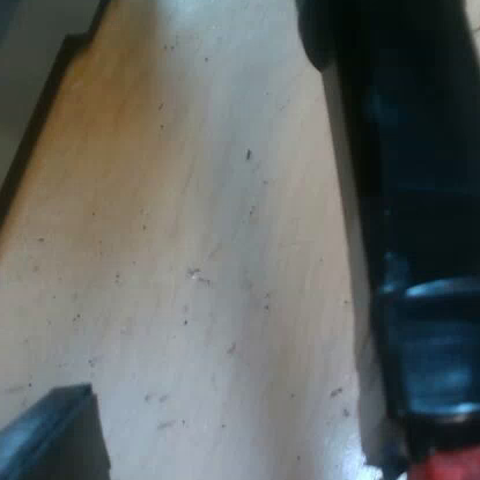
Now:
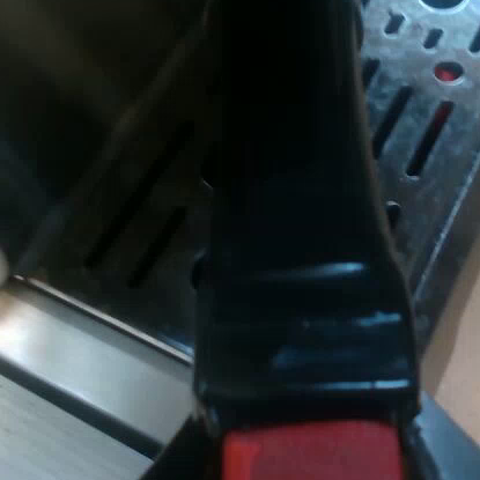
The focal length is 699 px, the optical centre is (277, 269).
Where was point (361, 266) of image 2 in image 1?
moved
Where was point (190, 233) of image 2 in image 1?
out of view
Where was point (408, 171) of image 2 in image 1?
out of view
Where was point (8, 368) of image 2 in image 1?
out of view
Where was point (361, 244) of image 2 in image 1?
moved
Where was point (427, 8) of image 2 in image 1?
out of view
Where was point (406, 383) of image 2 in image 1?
on the gripper
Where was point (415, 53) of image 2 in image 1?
out of view
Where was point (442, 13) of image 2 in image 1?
out of view
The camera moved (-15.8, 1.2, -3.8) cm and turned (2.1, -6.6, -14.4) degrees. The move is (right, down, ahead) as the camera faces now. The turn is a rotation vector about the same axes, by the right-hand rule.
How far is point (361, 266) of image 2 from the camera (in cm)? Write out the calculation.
Same point in image 1: it moved, so can't triangulate
Estimated depth ≈ 9.4 cm
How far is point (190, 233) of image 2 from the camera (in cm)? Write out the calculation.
Same point in image 1: out of view, so can't triangulate
Estimated depth ≈ 23.0 cm
